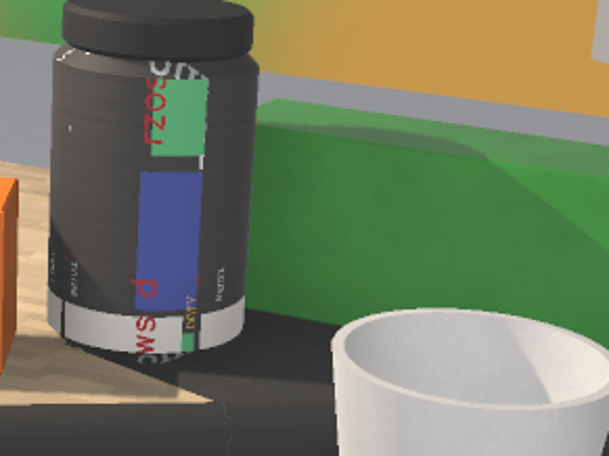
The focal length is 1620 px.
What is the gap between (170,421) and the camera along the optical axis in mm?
480

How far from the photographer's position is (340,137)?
631mm

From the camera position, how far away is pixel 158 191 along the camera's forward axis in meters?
0.570

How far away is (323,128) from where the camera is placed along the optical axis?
2.113 ft

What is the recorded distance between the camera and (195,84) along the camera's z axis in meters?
0.563

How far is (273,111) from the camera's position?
0.669m

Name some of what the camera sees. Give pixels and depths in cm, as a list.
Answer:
- block (459, 224): 62.0 cm
- hammer (308, 442): 48.7 cm
